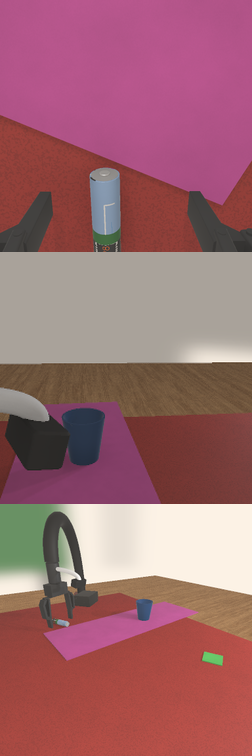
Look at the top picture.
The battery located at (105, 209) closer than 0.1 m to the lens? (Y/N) N
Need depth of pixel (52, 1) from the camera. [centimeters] I'd say 14.6 cm.
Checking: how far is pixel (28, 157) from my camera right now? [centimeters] I'd say 17.8 cm.
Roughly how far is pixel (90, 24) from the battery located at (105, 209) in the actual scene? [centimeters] Estimated: 12.1 cm.
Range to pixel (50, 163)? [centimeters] I'd say 18.0 cm.
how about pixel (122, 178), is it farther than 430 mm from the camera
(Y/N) N
